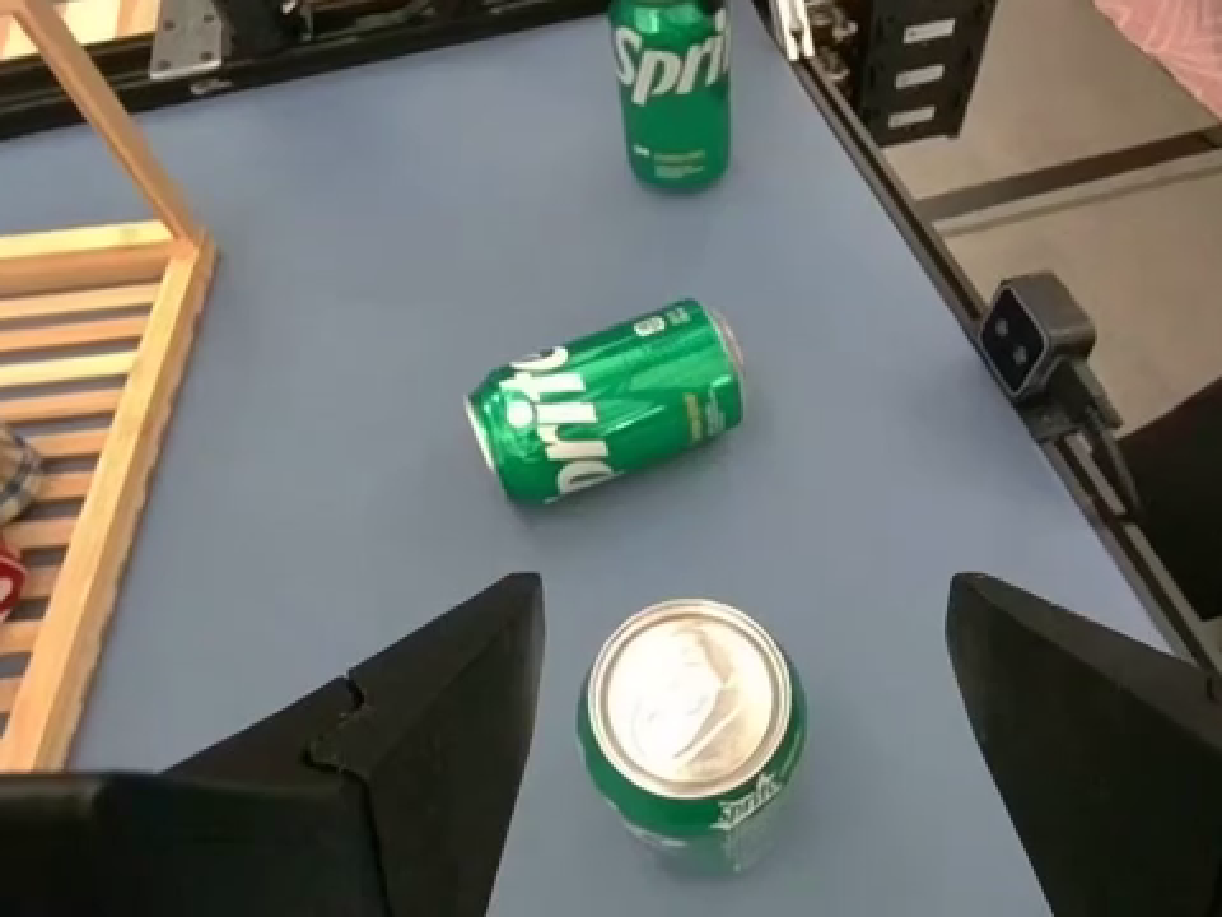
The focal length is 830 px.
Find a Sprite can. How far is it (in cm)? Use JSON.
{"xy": [693, 724], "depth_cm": 21.9}
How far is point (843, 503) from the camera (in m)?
0.399
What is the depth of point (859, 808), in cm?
32.1
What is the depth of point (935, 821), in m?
0.318
